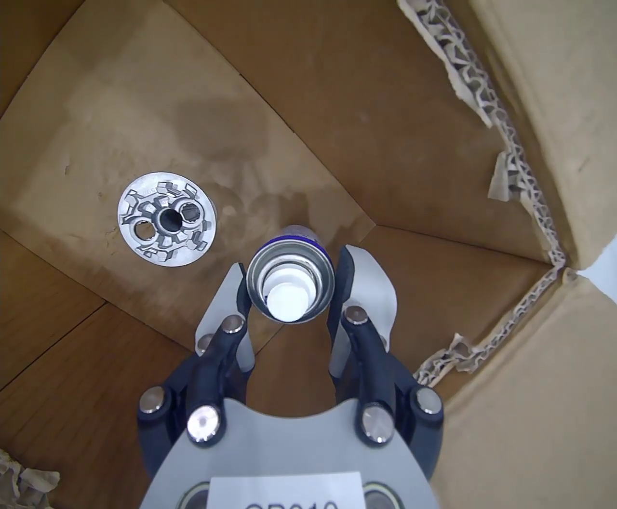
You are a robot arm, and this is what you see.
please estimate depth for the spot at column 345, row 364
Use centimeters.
It's roughly 8.1 cm from the lens.

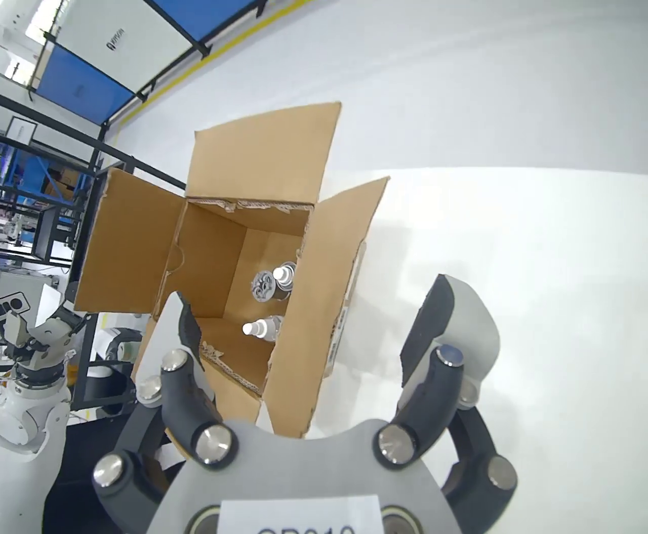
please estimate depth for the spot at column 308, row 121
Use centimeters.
It's roughly 30.0 cm from the lens.

